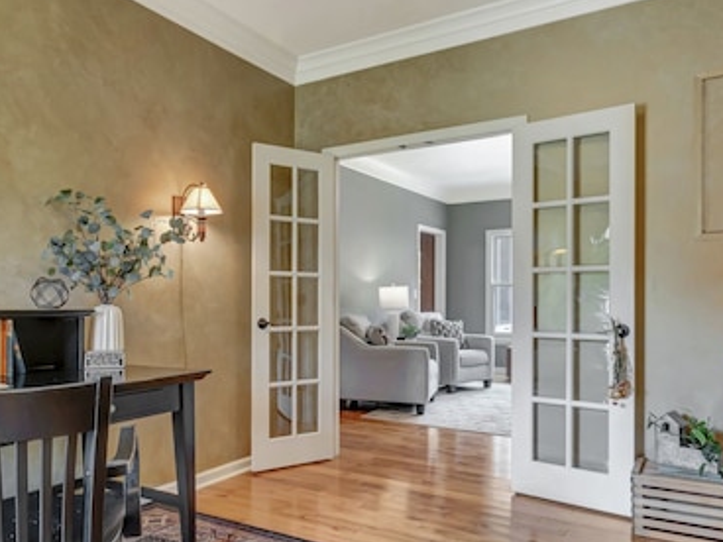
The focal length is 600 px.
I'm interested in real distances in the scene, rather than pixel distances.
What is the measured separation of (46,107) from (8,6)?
39 cm

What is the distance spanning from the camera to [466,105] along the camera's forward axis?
3.56 metres

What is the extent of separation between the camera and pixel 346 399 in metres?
5.84

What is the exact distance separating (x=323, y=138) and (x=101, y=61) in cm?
158

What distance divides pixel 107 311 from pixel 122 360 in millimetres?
223

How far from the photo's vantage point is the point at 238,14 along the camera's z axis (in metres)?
3.41

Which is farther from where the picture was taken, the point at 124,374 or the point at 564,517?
the point at 564,517

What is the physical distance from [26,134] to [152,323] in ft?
3.41

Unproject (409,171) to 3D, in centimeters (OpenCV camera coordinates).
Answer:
(57, -123, 773)

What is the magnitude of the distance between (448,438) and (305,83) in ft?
9.12

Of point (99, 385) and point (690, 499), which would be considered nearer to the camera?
point (99, 385)

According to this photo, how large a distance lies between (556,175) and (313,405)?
78.8 inches

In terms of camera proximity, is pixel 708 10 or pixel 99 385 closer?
pixel 99 385

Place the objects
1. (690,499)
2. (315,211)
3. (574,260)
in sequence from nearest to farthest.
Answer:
(690,499) → (574,260) → (315,211)

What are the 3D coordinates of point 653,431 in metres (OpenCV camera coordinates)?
(1.38, 0.77, 2.94)

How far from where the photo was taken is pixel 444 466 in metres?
3.76

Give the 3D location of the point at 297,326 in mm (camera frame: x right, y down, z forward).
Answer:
(-422, 368, 3802)

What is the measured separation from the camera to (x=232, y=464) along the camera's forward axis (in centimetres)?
341

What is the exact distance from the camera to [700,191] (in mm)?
2956

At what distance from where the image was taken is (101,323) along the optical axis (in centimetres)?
229

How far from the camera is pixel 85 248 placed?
2403 millimetres

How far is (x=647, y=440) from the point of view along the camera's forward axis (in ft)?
9.79

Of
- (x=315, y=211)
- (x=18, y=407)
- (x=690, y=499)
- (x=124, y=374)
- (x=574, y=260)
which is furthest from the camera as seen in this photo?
(x=315, y=211)
